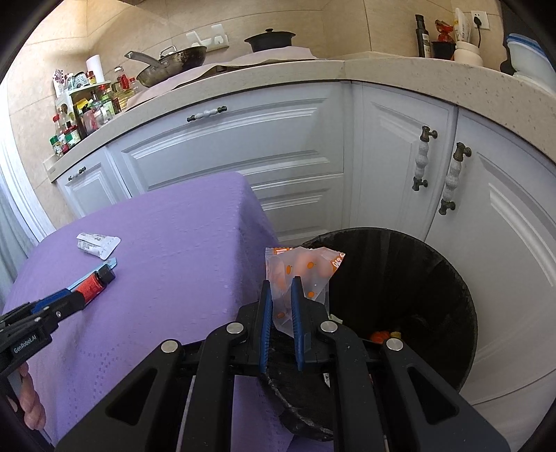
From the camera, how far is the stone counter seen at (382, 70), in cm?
approx. 28.5 centimetres
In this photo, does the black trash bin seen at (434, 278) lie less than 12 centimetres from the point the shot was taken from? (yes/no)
no
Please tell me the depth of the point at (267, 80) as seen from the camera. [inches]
approx. 17.7 inches
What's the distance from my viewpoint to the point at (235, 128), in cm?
approx. 55.0 centimetres
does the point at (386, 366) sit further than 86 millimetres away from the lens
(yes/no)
no
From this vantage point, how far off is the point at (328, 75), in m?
approx. 0.447 metres
